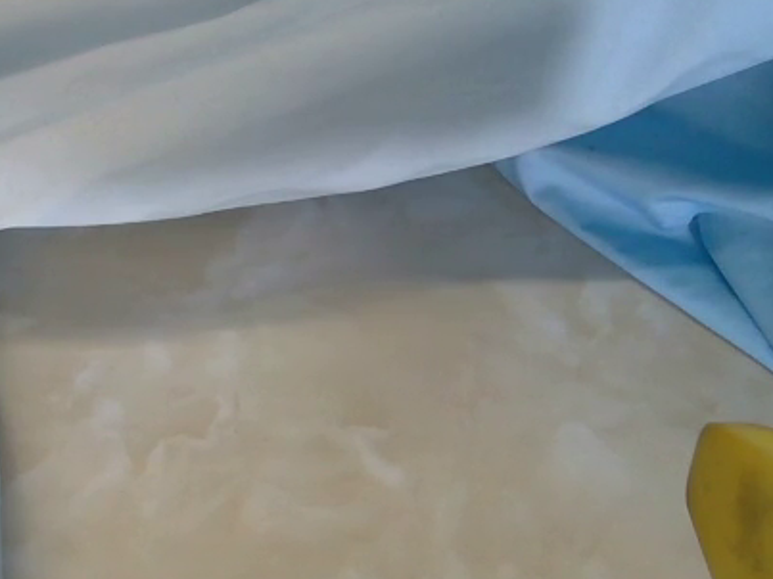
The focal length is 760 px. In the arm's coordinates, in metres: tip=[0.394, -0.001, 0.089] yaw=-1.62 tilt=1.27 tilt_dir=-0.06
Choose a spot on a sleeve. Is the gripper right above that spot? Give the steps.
Sleeve: at (336, 77)
Where the gripper would land: below the image
Error right in the image ≈ 0.004 m
Error up in the image ≈ 0.087 m
Image right, in the arm's axes = (cos(yaw), sin(yaw)) = (cos(-1.62), sin(-1.62)) = (-0.049, -0.999)
Image up, in the arm's axes = (-sin(yaw), cos(yaw)) = (0.999, -0.049)
Move = error right * image right + error up * image up = 0.004 * (-0.049, -0.999) + 0.087 * (0.999, -0.049) = (0.087, -0.008) m
New position = tip + move = (0.394, -0.001) + (0.087, -0.008) = (0.481, -0.009) m
Length of the move = sqrt(0.087^2 + (-0.008)^2) = 0.087 m
Lined up (within 0.02 m)? 0.087 >= 0.02, so no
